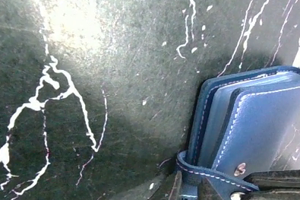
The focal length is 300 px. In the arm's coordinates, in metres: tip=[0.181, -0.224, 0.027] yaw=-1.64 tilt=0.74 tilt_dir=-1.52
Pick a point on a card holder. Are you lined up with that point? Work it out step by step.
Card holder: at (258, 122)
Going straight down, the gripper lands at: (188, 180)
Error right in the image ~ 0.036 m
Error up in the image ~ 0.024 m
Image right, in the arm's axes = (cos(yaw), sin(yaw)) = (cos(-1.64), sin(-1.64)) = (-0.069, -0.998)
Image up, in the arm's axes = (-sin(yaw), cos(yaw)) = (0.998, -0.069)
Move = error right * image right + error up * image up = 0.036 * (-0.069, -0.998) + 0.024 * (0.998, -0.069) = (0.021, -0.038) m
Goal = tip + move = (0.181, -0.224) + (0.021, -0.038) = (0.202, -0.262) m
Distance to move = sqrt(0.021**2 + (-0.038)**2) = 0.043 m
Lined up (within 0.02 m)? 0.043 >= 0.02, so no
